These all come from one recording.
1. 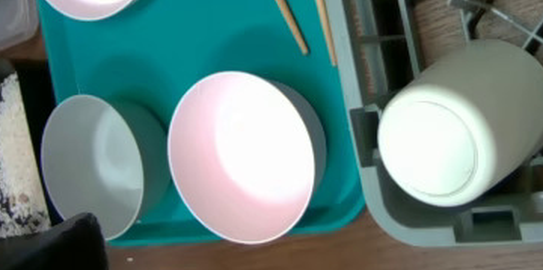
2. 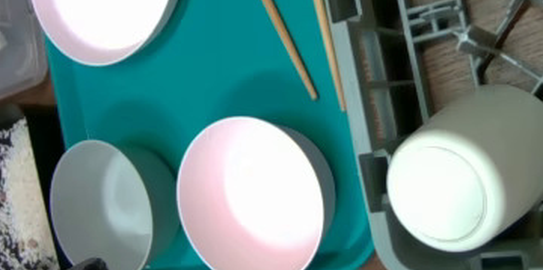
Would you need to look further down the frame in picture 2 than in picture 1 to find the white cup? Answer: yes
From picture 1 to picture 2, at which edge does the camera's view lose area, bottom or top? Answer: bottom
